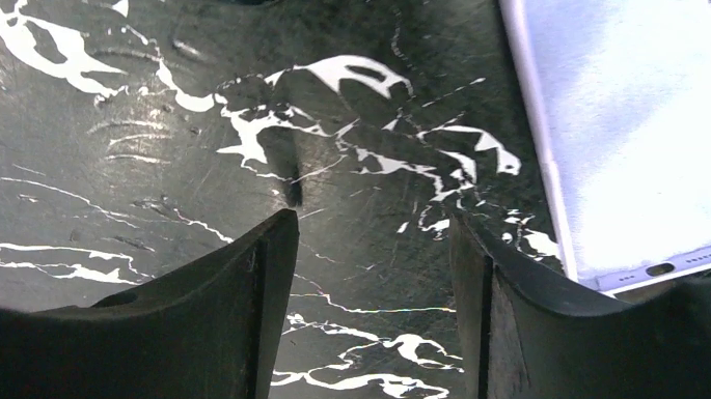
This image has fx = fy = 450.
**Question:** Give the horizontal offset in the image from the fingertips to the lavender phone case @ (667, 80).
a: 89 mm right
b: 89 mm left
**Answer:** a: 89 mm right

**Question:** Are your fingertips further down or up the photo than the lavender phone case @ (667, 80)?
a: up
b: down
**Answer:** b: down

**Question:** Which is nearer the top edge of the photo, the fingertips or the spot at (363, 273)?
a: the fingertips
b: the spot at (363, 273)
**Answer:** a: the fingertips

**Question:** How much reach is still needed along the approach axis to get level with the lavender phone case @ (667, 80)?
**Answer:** 22 mm

